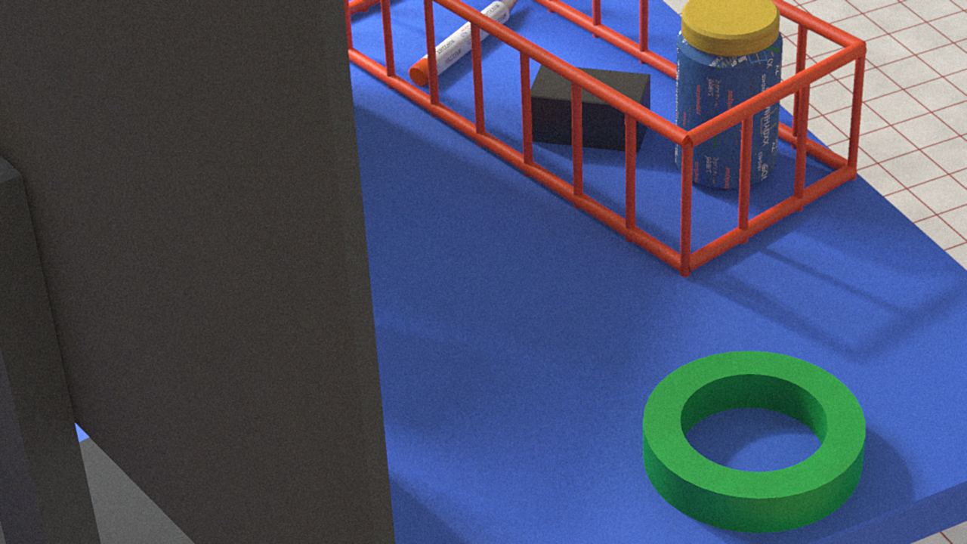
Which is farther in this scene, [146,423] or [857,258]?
[857,258]

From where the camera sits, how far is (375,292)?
4.025 feet

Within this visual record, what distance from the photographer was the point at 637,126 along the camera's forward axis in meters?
1.316

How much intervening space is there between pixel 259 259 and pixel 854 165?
0.672 meters

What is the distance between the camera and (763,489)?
1.048 m

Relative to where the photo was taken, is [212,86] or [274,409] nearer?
[212,86]

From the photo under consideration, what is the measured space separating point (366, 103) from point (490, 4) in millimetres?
128

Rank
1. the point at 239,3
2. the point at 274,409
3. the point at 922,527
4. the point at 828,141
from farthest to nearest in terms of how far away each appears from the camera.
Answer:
the point at 828,141
the point at 922,527
the point at 274,409
the point at 239,3

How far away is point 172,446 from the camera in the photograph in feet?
2.747

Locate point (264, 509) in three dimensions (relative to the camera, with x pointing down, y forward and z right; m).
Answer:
(0.089, 0.783, -0.082)

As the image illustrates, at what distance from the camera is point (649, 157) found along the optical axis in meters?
1.324

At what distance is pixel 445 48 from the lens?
4.623ft

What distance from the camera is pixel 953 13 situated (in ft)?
8.960

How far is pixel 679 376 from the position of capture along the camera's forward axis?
111.9cm

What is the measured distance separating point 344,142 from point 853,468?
0.522 meters

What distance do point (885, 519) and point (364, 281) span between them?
1.629ft

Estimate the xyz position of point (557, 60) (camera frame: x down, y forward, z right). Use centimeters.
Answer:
(-12.4, 123.5, 4.3)

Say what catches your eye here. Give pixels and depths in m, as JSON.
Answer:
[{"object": "box", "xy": [594, 111], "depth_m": 1.317}, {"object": "jar", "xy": [724, 78], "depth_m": 1.237}]
